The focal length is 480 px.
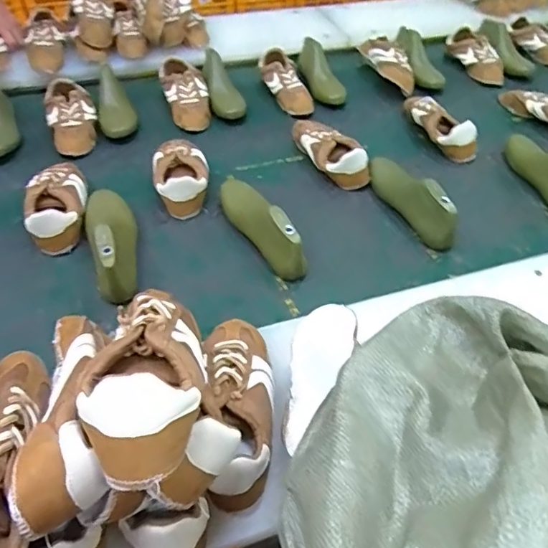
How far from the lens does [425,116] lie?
40.51 inches

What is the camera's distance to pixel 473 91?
4.142 ft

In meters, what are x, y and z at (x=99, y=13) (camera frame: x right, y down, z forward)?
(-0.424, -0.634, 1.158)

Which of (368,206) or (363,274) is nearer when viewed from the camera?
(363,274)

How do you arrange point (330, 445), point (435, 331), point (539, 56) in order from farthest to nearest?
point (539, 56) → point (435, 331) → point (330, 445)

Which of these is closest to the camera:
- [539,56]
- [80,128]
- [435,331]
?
[435,331]

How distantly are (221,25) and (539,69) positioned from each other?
0.90 meters

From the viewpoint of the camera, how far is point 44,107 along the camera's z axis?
3.334 feet

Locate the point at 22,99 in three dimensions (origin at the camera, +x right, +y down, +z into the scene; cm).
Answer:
(-57.7, -40.1, 109.4)

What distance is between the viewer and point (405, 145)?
1.07 m

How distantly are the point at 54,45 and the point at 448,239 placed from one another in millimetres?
1020

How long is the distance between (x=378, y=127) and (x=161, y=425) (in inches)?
38.15

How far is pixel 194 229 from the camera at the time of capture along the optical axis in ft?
2.84

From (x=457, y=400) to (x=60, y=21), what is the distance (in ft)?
4.12

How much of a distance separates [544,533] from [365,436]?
0.475 feet

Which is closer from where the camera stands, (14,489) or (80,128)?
(14,489)

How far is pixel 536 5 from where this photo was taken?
1.48 metres

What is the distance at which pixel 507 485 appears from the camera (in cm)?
27.7

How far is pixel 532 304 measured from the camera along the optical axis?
2.319 feet

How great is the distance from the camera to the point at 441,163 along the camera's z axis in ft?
3.37

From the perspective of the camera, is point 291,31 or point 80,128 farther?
point 291,31

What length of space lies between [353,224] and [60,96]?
0.68 m

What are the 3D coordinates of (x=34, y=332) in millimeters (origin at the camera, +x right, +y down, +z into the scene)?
(-390, 95, 775)
